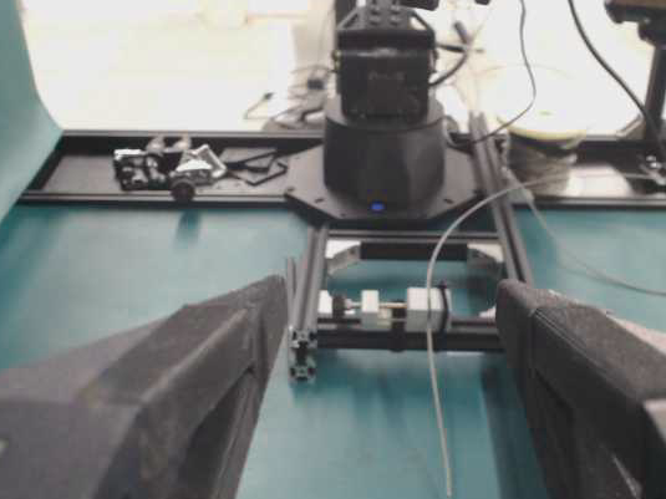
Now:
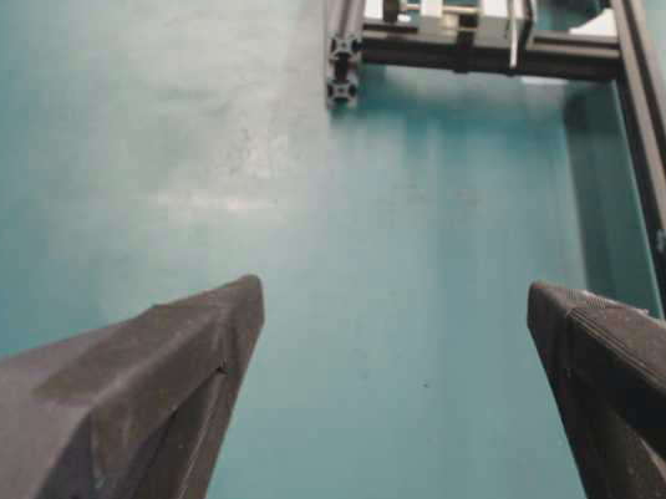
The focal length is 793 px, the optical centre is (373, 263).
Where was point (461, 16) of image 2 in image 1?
[394, 310]
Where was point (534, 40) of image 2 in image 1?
[452, 324]
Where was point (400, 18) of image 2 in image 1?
[346, 312]
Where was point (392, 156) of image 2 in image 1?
[345, 423]
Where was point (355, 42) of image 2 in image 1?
[311, 333]
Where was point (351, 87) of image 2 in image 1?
[310, 368]
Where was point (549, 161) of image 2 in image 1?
[471, 420]
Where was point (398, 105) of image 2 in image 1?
[348, 380]
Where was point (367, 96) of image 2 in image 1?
[323, 374]
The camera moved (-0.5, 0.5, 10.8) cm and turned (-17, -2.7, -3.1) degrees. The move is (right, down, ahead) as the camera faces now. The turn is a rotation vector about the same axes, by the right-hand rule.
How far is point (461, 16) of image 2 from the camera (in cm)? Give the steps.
In image 1: (394, 310)
Lens distortion: small
With the camera's turn undone = (394, 310) rotated by (17, 2.7, 3.1) degrees = (437, 73)
Shift in y = 73 - 16 = 57 px
Pixels from centre = 73 - 263 = -190 px
Depth = (focal length × move down - pixels from centre × move ahead) / shift = (793 × 0.5 - (-190) × 10.8) / 57 = (396.5 - (-2052)) / 57 = 2448.5 / 57 = 43.0 cm
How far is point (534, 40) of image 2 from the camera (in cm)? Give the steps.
In image 1: (452, 324)
Lens distortion: small
With the camera's turn undone = (452, 324) rotated by (17, 2.7, 3.1) degrees = (495, 91)
Shift in y = 91 - 40 = 51 px
Pixels from centre = 91 - 263 = -172 px
Depth = (focal length × move down - pixels from centre × move ahead) / shift = (793 × 0.5 - (-172) × 10.8) / 51 = (396.5 - (-1857.6)) / 51 = 2254.1 / 51 = 44.2 cm
